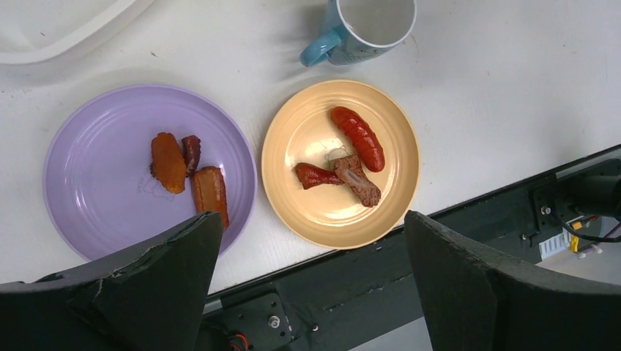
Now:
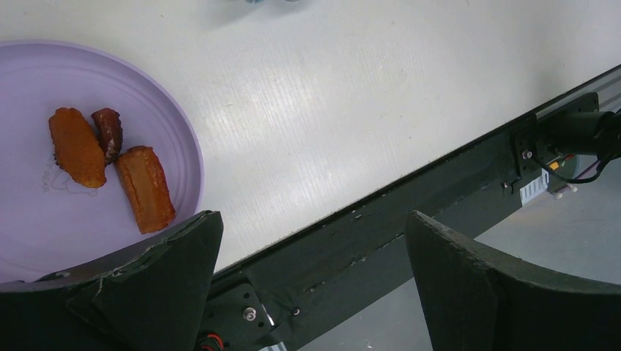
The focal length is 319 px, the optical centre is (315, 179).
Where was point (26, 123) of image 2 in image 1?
[136, 141]
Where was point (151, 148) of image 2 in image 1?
[219, 169]
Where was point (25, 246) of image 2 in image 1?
[116, 233]
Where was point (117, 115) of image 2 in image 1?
[199, 141]
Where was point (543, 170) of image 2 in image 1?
[563, 227]
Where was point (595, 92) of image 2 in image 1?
[618, 159]
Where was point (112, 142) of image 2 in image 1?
[192, 160]
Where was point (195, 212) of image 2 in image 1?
[244, 223]
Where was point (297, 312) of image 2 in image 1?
[316, 328]
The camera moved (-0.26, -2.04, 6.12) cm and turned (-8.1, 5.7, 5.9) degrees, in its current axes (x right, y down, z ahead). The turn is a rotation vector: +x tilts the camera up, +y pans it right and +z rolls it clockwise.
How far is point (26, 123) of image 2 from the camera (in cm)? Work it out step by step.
Same point in image 1: (136, 141)
Lens distortion: small
Without the rotation = (136, 141) rotated by (8.1, -5.7, -5.9) degrees = (81, 112)
Disparity in x = 81 - 26 = 55 px
Pixels from centre = 81 - 315 = -234 px
Depth = (focal length * move right - pixels from centre * move ahead) / disparity = (319 * (-0.26) - (-234) * 6.12) / 55 = (-82.94 - (-1432.08)) / 55 = 1349.14 / 55 = 24.5 cm
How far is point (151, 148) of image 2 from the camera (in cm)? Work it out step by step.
Same point in image 1: (219, 169)
Lens distortion: small
Without the rotation = (219, 169) rotated by (8.1, -5.7, -5.9) degrees = (179, 134)
Disparity in x = 179 - 151 = 28 px
Pixels from centre = 179 - 315 = -136 px
Depth = (focal length * move right - pixels from centre * move ahead) / disparity = (319 * (-0.26) - (-136) * 6.12) / 28 = (-82.94 - (-832.32)) / 28 = 749.38 / 28 = 26.8 cm
